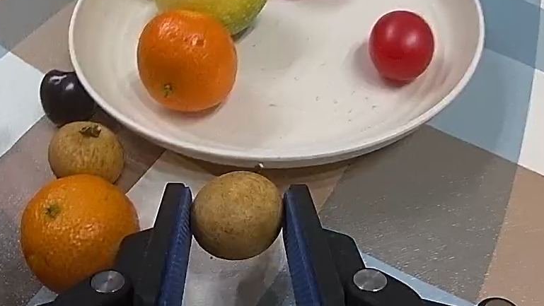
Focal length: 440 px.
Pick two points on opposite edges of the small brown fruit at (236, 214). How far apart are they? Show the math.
Actual span ≈ 2.4 cm
Edges: (236, 171), (236, 260)
Apparent span = 260 − 171 = 89 px
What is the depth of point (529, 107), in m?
0.165
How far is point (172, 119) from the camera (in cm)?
17.6
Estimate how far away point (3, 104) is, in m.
0.201
